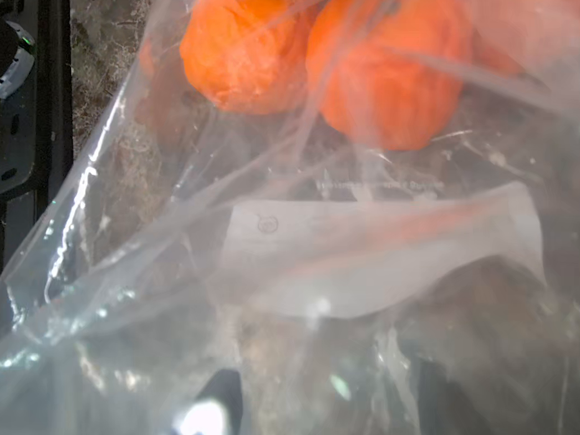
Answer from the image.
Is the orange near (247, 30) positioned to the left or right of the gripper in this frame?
Left.
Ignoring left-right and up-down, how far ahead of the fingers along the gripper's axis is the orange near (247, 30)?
11.8 centimetres.
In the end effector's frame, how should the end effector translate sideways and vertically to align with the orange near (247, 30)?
3.9 centimetres to the left, 6.6 centimetres up.
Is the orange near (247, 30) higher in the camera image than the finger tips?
Yes.
